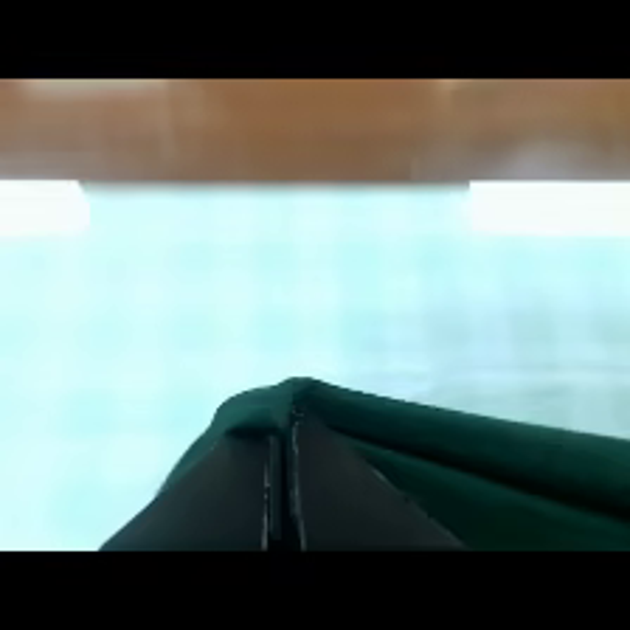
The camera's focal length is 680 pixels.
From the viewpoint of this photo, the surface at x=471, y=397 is 0.55 meters away.
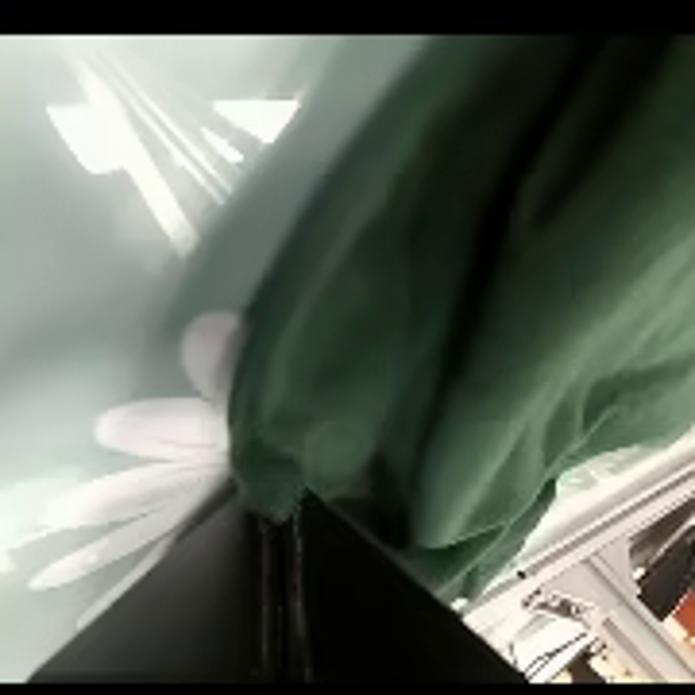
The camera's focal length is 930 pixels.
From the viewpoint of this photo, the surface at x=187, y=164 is 0.12 meters away.
